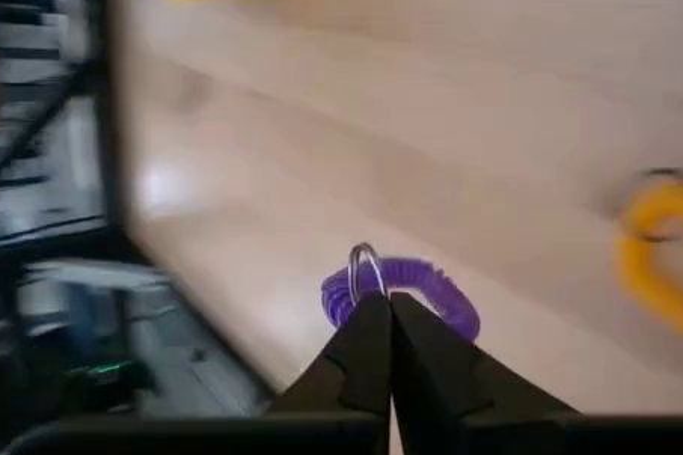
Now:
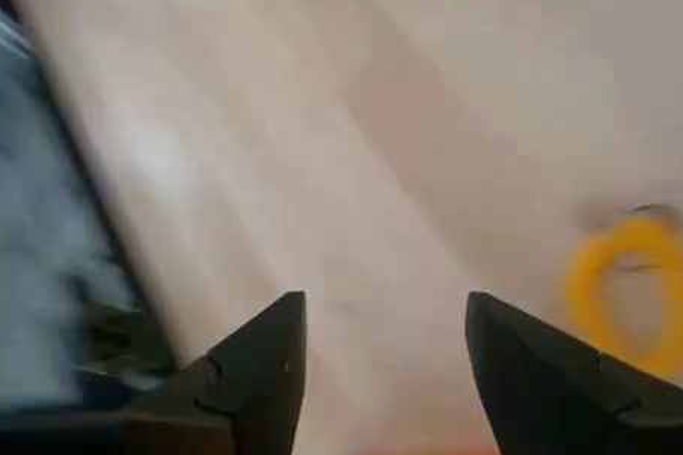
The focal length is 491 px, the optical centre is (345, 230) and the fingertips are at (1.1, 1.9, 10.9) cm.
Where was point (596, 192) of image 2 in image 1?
[601, 178]
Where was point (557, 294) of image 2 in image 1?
[621, 286]
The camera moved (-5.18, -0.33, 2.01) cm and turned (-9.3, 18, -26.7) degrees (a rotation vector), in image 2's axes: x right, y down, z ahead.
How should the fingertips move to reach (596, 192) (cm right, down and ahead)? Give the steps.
Match in image 1: (601, 178)
Lens distortion: small
With the camera's turn undone = (601, 178) rotated by (9.3, -18, 26.7) degrees = (448, 185)
Shift in x = 448 - 596 = -148 px
Pixels from centre = 448 - 345 = 103 px
Depth = (focal length * move right - pixels from centre * move ahead) / shift = (491 * (-5.18) - 103 * 2.01) / (-148) = (-2543.38 - 207.03) / (-148) = -2750.41 / (-148) = 18.6 cm
Right of the camera = (x - centre x) * depth / focal length = (596 - 345) * 18.6 / 491 = 9.5 cm
Down from the camera = (y - centre y) * depth / focal length = (192 - 230) * 18.6 / 491 = -1.4 cm
Offset = (right, down, depth) - fingertips = (9.5, -1.4, 18.6) - (1.1, 1.9, 10.9) = (8.4, -3.3, 7.7) cm
Between the fingers? no
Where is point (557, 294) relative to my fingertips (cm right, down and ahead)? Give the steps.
Match in image 1: (621, 286)
Lens distortion: small
With the camera's turn undone = (621, 286) rotated by (9.3, -18, 26.7) degrees = (415, 277)
Shift in x = 415 - 557 = -142 px
Pixels from centre = 415 - 345 = 70 px
Depth = (focal length * move right - pixels from centre * move ahead) / shift = (491 * (-5.18) - 70 * 2.01) / (-142) = (-2543.38 - 140.7) / (-142) = -2684.08 / (-142) = 18.9 cm
Right of the camera = (x - centre x) * depth / focal length = (557 - 345) * 18.9 / 491 = 8.2 cm
Down from the camera = (y - centre y) * depth / focal length = (294 - 230) * 18.9 / 491 = 2.5 cm
Offset = (right, down, depth) - fingertips = (8.2, 2.5, 18.9) - (1.1, 1.9, 10.9) = (7.1, 0.6, 8.0) cm
Between the fingers? no
